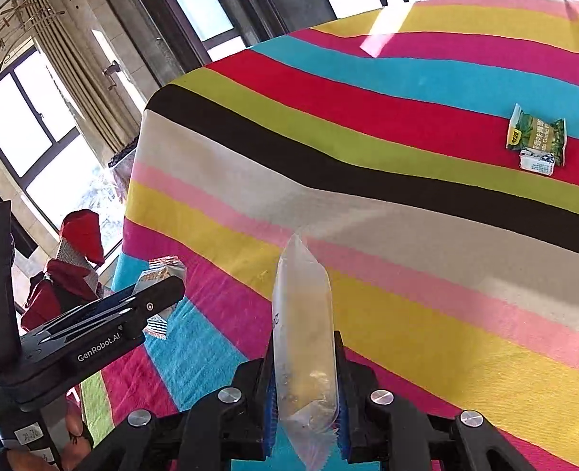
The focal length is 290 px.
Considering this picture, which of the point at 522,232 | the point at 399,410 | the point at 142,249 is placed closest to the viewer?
the point at 399,410

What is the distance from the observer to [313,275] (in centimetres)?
11.4

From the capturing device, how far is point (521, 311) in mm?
124

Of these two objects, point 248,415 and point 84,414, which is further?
point 84,414

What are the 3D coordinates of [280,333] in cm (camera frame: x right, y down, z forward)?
(-0.3, 3.5, 10.1)

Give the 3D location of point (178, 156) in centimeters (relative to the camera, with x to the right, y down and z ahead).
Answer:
(-12.9, -9.4, 31.8)

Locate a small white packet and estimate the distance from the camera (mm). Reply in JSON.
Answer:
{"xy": [537, 162], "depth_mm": 186}

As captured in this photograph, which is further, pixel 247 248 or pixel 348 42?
pixel 348 42

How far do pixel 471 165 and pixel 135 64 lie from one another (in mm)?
1933

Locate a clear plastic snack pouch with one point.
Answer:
(302, 332)

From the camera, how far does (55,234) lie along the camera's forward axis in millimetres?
1941

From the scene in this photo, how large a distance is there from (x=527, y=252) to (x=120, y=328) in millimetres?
247

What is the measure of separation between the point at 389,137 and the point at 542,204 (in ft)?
0.58

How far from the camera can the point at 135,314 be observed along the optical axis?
13.9 centimetres

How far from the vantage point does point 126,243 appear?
0.33m

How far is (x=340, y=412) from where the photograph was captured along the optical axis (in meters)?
0.07

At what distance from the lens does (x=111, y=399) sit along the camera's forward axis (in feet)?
0.69

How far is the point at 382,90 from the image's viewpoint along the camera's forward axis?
1.061ft

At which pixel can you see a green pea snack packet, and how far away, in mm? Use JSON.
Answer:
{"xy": [536, 133], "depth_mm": 194}

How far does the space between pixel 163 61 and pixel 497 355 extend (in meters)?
2.03
